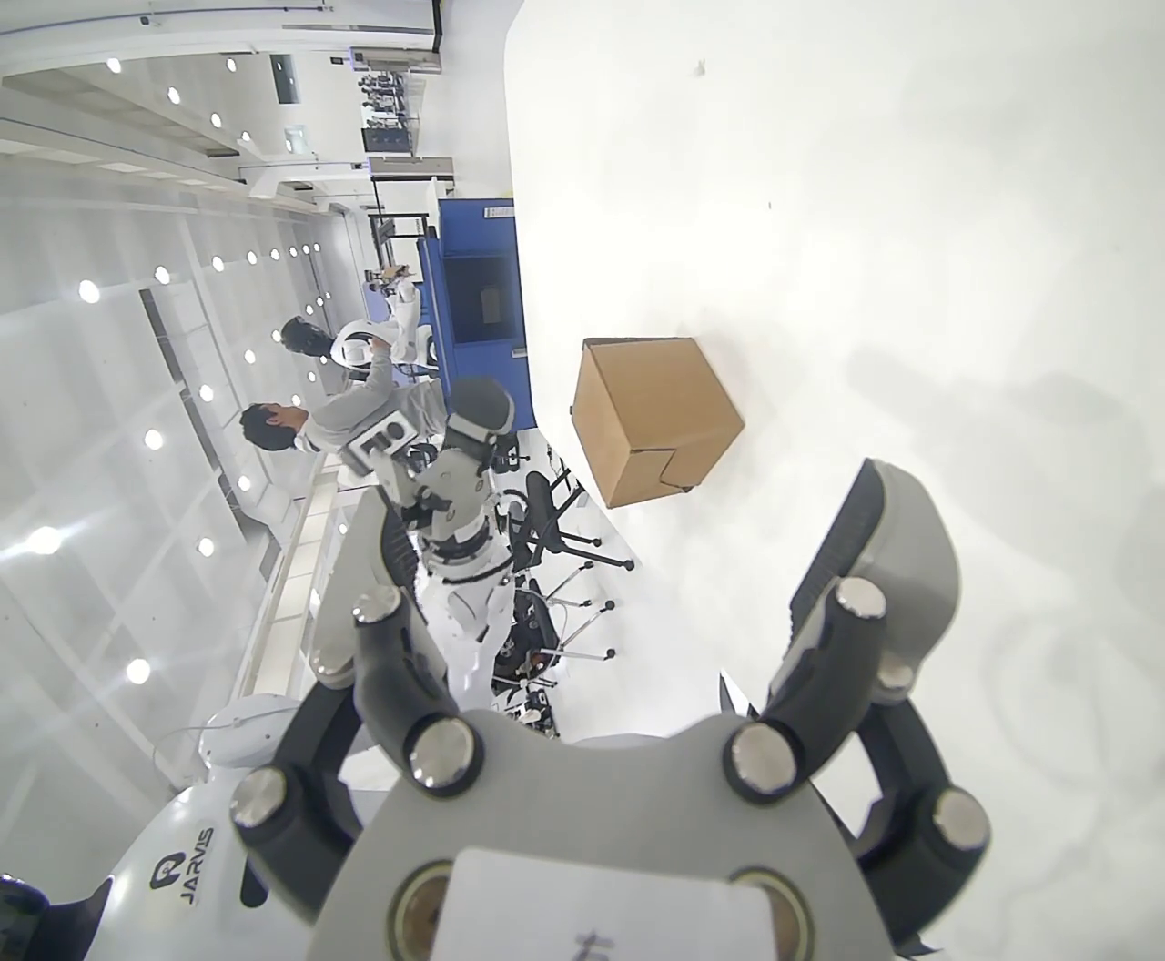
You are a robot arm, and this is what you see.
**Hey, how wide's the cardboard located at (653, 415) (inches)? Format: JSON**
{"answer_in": 4.0}

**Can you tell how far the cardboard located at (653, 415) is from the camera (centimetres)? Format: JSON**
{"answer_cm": 27.0}

